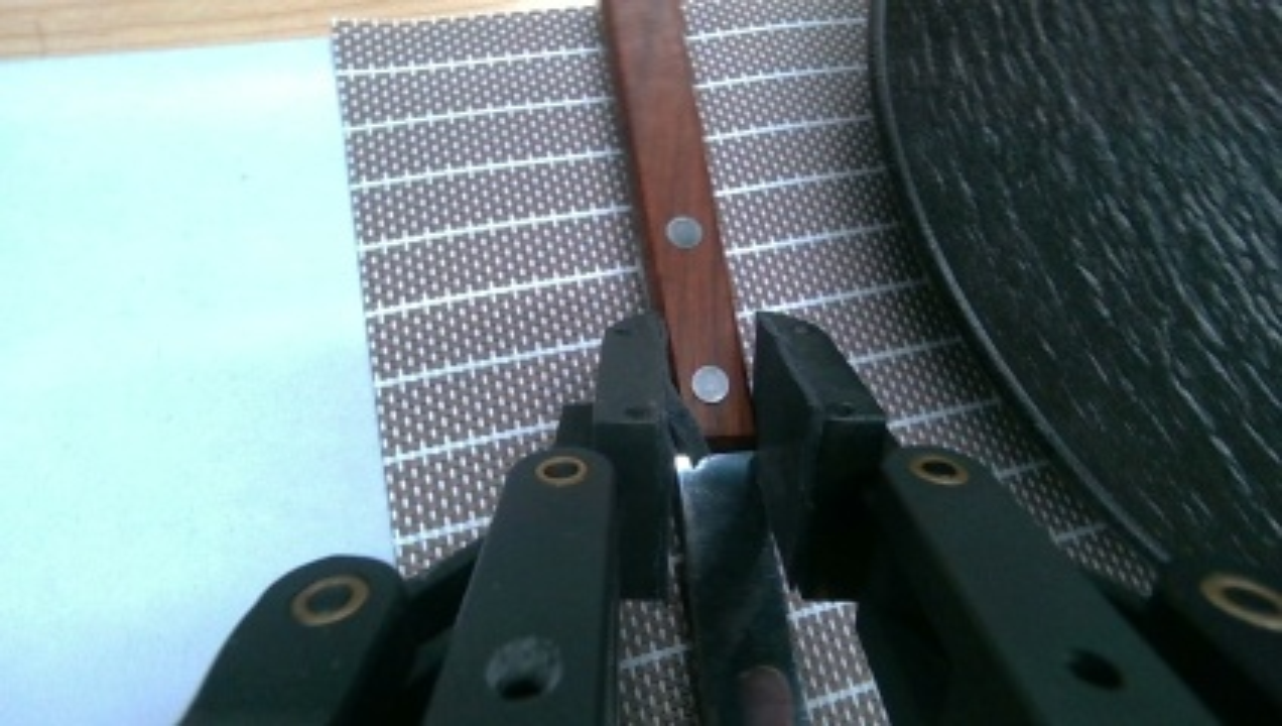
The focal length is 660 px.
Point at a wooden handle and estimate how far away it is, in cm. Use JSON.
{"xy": [687, 276], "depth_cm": 9.9}
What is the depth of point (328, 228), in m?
0.116
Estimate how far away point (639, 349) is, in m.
0.091
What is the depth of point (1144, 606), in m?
0.061
